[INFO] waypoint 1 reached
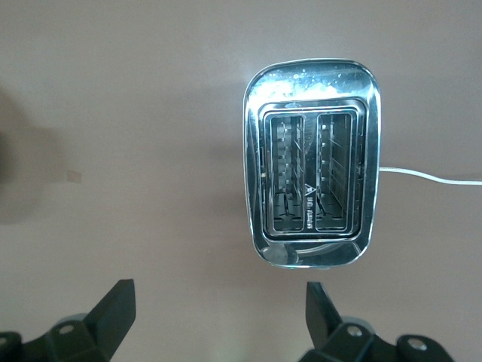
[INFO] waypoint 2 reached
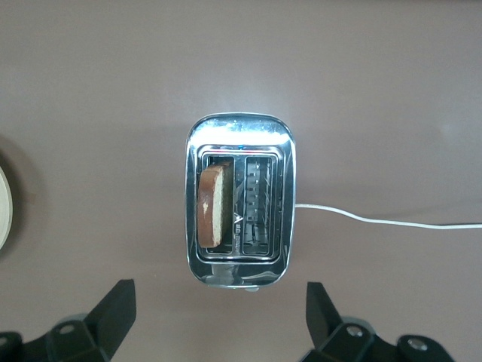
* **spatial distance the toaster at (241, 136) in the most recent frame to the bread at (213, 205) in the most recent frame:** 0.103 m
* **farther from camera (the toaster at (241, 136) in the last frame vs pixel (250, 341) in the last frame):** pixel (250, 341) in the last frame
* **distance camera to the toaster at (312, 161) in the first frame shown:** 0.339 m
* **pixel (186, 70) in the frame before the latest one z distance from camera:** 0.494 m
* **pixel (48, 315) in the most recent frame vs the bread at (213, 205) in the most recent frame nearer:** the bread at (213, 205) in the most recent frame
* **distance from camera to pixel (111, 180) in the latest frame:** 0.583 m
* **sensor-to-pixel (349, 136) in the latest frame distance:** 0.569 m
